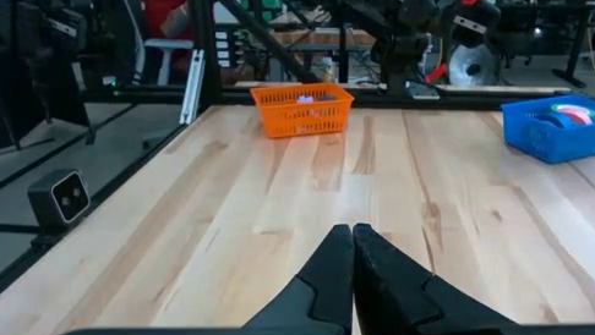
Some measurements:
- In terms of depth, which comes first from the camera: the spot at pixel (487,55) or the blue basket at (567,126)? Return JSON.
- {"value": "blue basket at (567,126)"}
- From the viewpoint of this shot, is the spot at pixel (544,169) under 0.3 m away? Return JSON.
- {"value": false}
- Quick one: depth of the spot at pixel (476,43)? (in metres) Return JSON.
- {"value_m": 0.559}
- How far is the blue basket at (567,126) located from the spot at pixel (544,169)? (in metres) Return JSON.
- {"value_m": 0.069}
